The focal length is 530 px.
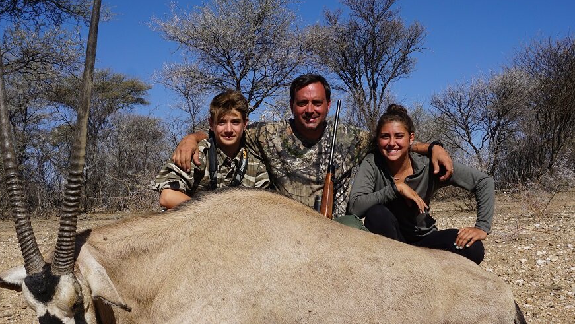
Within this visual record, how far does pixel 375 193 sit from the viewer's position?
4.95 m

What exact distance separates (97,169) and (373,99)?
15210mm

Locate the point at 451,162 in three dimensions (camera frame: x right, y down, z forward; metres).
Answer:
(1.55, 0.00, 4.95)

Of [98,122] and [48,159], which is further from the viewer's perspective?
[98,122]

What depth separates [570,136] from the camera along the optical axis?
21.1 m

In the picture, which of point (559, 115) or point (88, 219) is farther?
point (559, 115)

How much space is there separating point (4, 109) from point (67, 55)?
48.8 feet

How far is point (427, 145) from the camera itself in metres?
5.35

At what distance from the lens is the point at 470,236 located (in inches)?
181

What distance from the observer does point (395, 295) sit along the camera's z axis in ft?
12.2

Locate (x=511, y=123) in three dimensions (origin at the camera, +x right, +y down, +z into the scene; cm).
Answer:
(1030, -178, 2414)

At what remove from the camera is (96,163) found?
1729cm

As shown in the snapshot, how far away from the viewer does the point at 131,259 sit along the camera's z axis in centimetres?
383

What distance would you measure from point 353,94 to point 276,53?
7324 millimetres

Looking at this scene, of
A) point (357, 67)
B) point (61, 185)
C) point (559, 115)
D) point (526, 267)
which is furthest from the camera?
point (357, 67)

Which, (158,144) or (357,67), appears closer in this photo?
(158,144)

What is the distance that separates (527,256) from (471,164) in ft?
43.6

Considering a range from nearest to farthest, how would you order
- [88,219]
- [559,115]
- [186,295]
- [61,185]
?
1. [186,295]
2. [88,219]
3. [61,185]
4. [559,115]

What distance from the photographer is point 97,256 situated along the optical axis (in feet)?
12.3

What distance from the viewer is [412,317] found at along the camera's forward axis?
3.71m

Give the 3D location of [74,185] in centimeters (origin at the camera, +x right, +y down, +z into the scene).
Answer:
(-141, 15, 349)

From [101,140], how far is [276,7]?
29.5 feet

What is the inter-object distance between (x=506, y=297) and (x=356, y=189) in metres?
1.74
